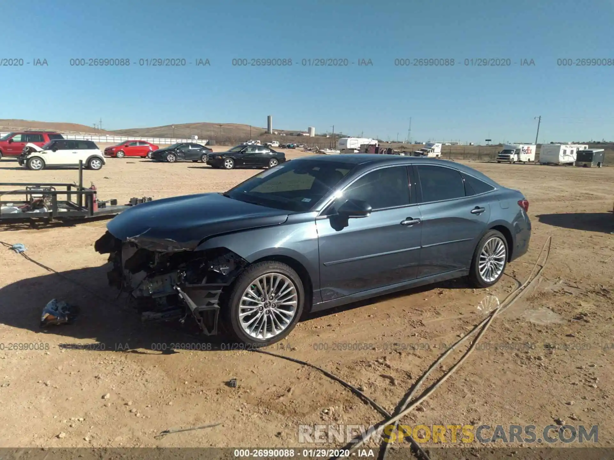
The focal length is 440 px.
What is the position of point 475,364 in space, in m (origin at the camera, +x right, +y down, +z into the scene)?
(1.44, 1.14, 3.74)

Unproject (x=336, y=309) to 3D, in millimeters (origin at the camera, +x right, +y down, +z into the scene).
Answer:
(324, 880, 4867)

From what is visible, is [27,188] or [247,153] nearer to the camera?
[27,188]

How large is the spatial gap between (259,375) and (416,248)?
2.20 m

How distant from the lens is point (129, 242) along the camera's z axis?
3855 millimetres

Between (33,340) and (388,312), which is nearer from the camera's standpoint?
(33,340)

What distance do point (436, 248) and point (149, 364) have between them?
10.4ft

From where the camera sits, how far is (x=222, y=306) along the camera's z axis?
144 inches

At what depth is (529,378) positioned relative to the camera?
353 cm

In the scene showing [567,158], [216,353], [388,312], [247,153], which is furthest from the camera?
[567,158]

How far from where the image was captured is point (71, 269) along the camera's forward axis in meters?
5.74

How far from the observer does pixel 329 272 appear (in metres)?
4.12

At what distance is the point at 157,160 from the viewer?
28.6 m

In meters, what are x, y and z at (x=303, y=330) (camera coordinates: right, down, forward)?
(-0.03, 0.99, 4.30)

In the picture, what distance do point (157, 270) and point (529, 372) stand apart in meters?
3.23

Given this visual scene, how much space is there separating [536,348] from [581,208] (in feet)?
33.9

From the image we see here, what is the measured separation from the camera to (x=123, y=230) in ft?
13.2

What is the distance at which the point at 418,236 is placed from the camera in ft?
15.4

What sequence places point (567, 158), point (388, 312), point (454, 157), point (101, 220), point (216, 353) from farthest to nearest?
point (454, 157)
point (567, 158)
point (101, 220)
point (388, 312)
point (216, 353)

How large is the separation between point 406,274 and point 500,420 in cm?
193

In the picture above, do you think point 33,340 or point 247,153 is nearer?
point 33,340

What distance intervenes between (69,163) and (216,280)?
2112cm

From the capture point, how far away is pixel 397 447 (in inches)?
108
